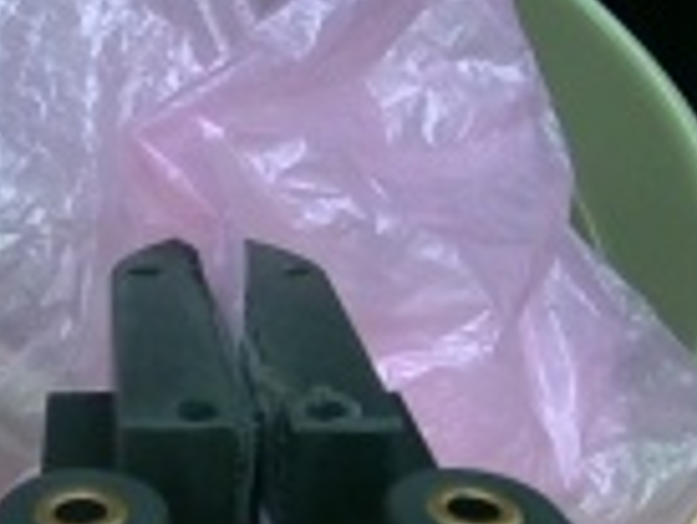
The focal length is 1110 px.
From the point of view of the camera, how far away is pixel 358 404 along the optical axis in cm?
8.4

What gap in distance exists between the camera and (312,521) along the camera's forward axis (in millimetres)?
81

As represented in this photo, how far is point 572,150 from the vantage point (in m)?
0.279

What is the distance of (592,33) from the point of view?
0.281 metres

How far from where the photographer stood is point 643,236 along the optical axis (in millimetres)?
253

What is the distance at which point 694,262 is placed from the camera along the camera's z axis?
0.233m
